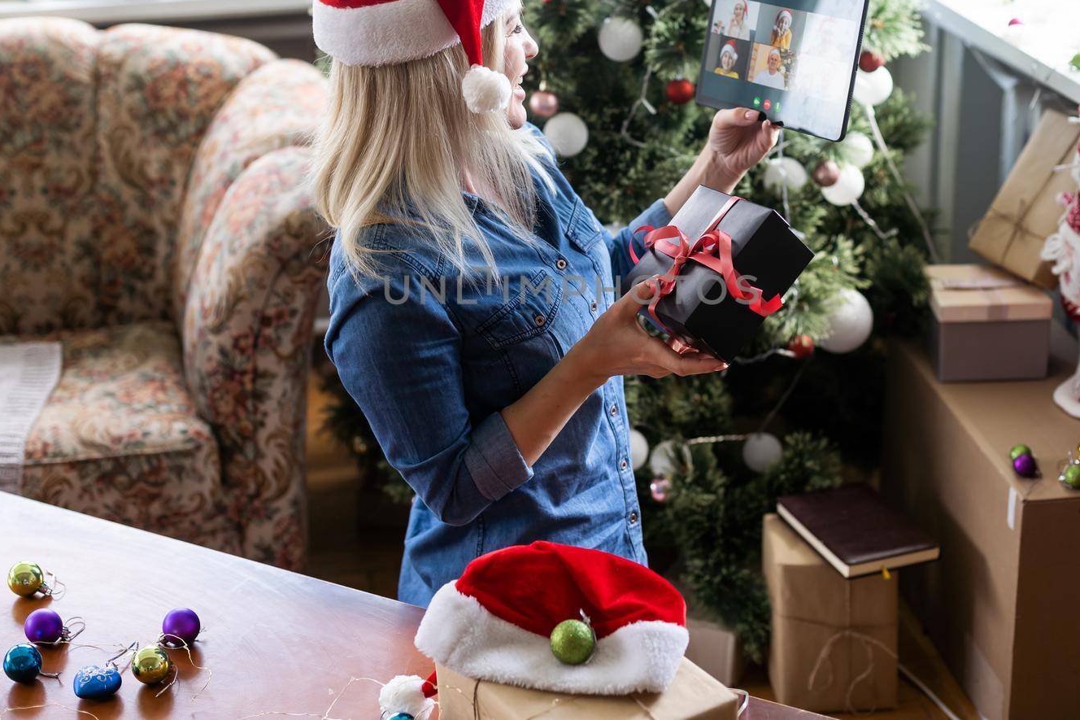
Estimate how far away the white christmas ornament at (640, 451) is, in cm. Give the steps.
Edges: (636, 429), (637, 470)
True size ≈ 6.6 cm
Size in pixels = √((637 - 636)² + (470 - 429)²) = 41 px
Focal length ≈ 1210 px
Depth = focal length · true size / size in pixels = 1210 · 6.6 / 41 = 194.8 cm
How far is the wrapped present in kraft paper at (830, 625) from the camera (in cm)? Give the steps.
Edges: (780, 518), (780, 702)
True size ≈ 28.4 cm
Size in pixels = 702 - 518 = 184 px
Depth = focal length · true size / size in pixels = 1210 · 28.4 / 184 = 186.8 cm
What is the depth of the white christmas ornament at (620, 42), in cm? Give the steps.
Edges: (620, 16), (620, 63)
True size ≈ 6.9 cm
Size in pixels = 63 - 16 = 47 px
Depth = focal length · true size / size in pixels = 1210 · 6.9 / 47 = 177.6 cm
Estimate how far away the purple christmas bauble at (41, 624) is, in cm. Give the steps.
Edges: (23, 626), (64, 626)
True size ≈ 3.5 cm
Size in pixels = 64 - 23 = 41 px
Depth = focal length · true size / size in pixels = 1210 · 3.5 / 41 = 103.3 cm
